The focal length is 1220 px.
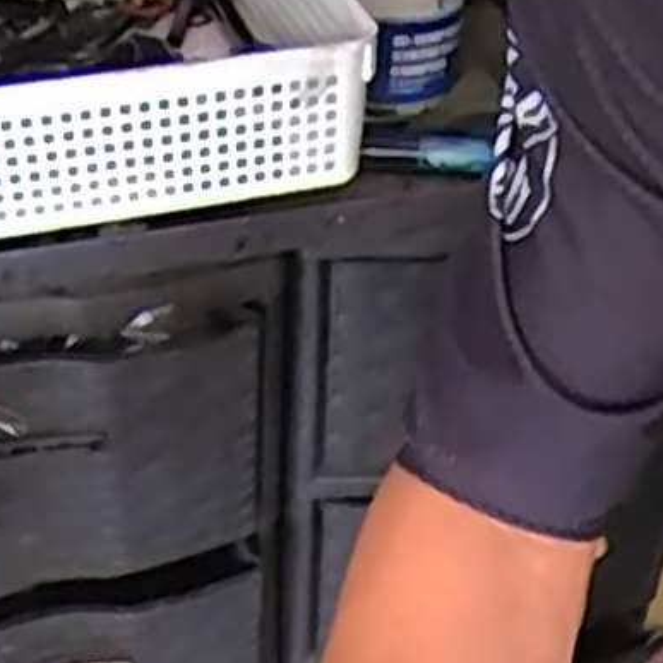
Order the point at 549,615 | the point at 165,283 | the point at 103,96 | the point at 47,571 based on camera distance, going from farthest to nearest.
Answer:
the point at 47,571 > the point at 165,283 > the point at 103,96 > the point at 549,615

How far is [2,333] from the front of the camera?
2.239ft

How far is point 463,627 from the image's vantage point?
1.312 feet

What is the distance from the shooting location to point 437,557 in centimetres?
41.0

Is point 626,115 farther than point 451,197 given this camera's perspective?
No

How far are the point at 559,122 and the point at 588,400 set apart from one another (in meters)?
0.088

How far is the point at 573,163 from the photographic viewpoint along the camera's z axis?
35.6 cm

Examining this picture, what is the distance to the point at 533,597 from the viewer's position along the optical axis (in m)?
0.420

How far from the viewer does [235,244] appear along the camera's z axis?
2.248 feet

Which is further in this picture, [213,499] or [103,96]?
[213,499]

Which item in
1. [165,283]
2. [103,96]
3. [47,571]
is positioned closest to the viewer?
[103,96]

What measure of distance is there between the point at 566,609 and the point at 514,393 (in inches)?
3.84

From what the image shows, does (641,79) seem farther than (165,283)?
No

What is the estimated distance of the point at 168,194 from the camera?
2.117 feet

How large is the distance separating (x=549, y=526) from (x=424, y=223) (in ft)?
1.096

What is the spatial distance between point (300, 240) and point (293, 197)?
0.129 ft

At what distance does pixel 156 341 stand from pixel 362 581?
31.5 cm

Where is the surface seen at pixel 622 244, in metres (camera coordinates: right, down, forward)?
(0.083, -0.025, 0.358)

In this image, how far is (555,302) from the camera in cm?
37.4

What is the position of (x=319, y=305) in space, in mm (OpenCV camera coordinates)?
(-8, -16, 782)

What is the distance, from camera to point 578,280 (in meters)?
0.369

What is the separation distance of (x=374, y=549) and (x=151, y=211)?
0.293 meters

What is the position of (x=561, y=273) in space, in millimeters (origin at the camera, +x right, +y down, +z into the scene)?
(68, -17, 370)
